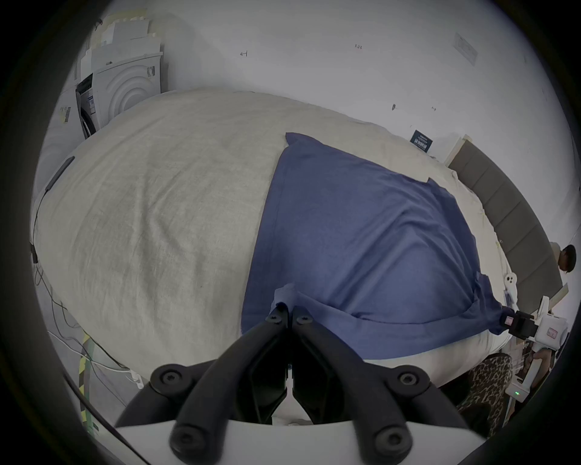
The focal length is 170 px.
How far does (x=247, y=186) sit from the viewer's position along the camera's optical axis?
25.0cm

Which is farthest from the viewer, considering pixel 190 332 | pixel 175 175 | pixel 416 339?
pixel 175 175

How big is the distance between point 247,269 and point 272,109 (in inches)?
23.95

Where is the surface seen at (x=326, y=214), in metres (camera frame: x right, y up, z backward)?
(0.054, 0.029, -0.255)

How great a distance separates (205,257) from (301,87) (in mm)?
1099

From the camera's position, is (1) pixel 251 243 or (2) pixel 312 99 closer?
(1) pixel 251 243

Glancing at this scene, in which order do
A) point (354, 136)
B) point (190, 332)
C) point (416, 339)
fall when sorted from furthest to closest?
point (354, 136)
point (416, 339)
point (190, 332)

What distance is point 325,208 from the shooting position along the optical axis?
10.30 inches

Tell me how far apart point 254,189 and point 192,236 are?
115 mm

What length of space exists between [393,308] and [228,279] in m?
0.207

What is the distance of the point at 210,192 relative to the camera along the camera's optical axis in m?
0.230

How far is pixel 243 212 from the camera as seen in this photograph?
0.725 ft

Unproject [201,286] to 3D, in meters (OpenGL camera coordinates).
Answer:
(-0.091, -0.055, -0.155)

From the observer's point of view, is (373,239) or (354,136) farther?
(354,136)

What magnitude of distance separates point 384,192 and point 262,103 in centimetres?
61.2

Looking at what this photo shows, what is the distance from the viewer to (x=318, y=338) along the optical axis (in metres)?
0.071

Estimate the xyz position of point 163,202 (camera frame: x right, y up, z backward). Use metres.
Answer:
(-0.184, 0.045, -0.201)

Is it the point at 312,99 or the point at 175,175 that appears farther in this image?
the point at 312,99

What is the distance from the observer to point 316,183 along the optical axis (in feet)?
0.962

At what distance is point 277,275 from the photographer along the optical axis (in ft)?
0.596

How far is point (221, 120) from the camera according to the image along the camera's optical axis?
1.270ft

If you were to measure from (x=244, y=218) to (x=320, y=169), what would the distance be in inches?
7.51

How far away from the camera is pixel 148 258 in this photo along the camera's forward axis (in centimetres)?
15.2
